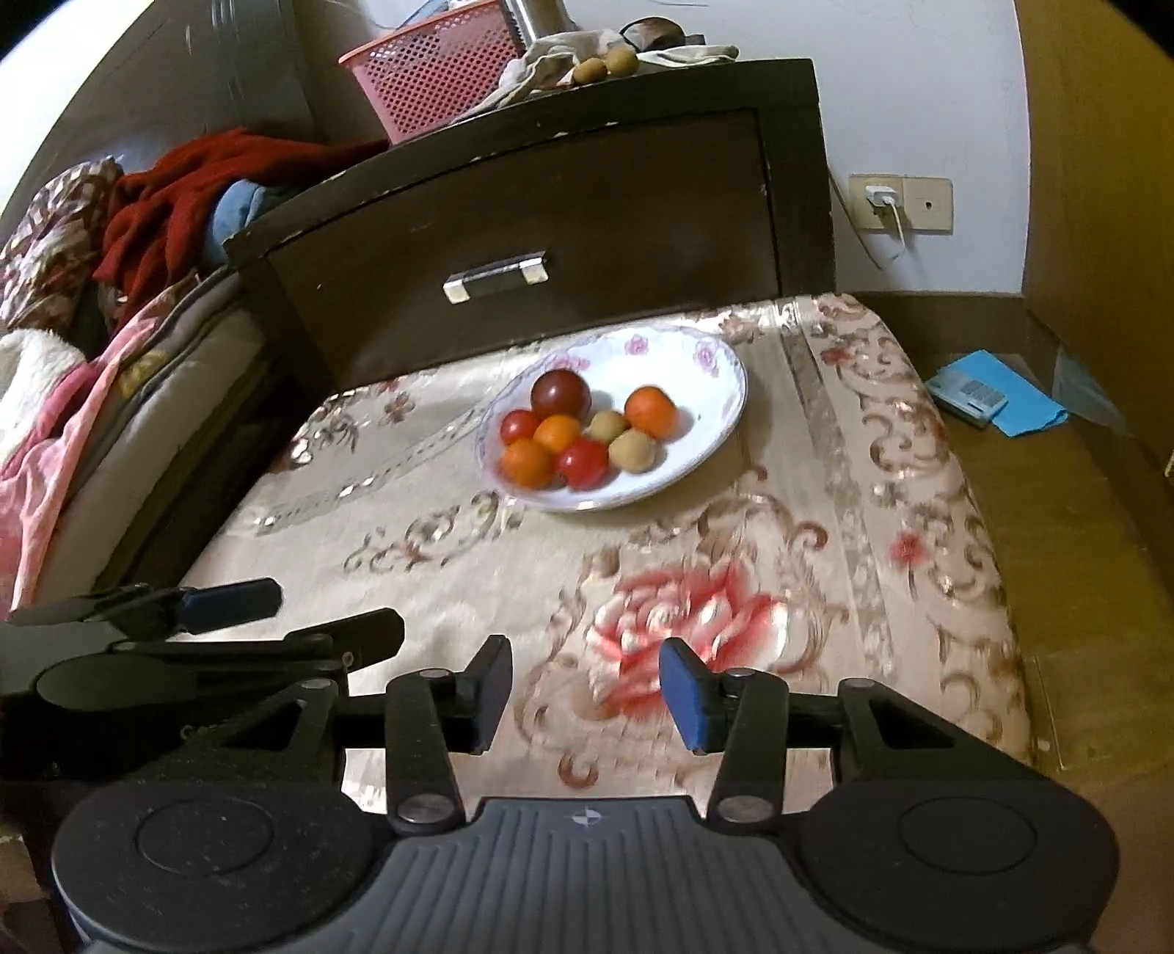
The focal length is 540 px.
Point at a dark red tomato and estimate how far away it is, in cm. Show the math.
Position in the image: (585, 465)
Edges: (565, 479), (607, 449)
Size in pixels = sqrt((607 - 565)^2 + (479 - 449)^2) = 52 px
Physical size: about 3.0 cm
Distance = focal length * physical size / size in pixels = 540 * 3.0 / 52 = 31.2 cm
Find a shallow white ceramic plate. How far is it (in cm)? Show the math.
Position in the image: (690, 365)
Edges: (492, 486), (732, 351)
Size in pixels = sqrt((732 - 492)^2 + (486 - 351)^2) = 275 px
Physical size: about 17.2 cm
Distance = focal length * physical size / size in pixels = 540 * 17.2 / 275 = 33.8 cm
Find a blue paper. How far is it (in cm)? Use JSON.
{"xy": [1029, 409], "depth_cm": 59.6}
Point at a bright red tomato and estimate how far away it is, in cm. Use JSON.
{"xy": [519, 425], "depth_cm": 34.3}
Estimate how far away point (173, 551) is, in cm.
36.9
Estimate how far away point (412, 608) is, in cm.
31.0
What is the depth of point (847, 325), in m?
0.36
